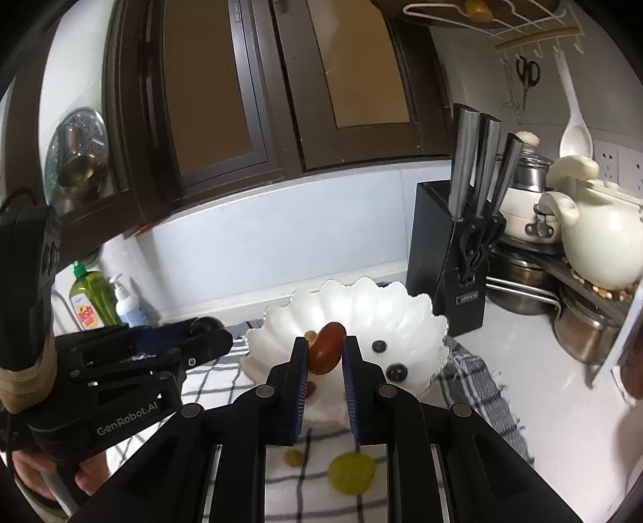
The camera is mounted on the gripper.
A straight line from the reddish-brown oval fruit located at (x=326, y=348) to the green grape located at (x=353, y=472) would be 15.7 centimetres long.
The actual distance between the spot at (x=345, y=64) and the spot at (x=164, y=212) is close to 50.2 centimetres.
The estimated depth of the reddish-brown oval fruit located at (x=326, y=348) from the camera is 11.8 centimetres.
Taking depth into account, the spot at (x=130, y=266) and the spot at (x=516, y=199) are 76.8 centimetres apart.
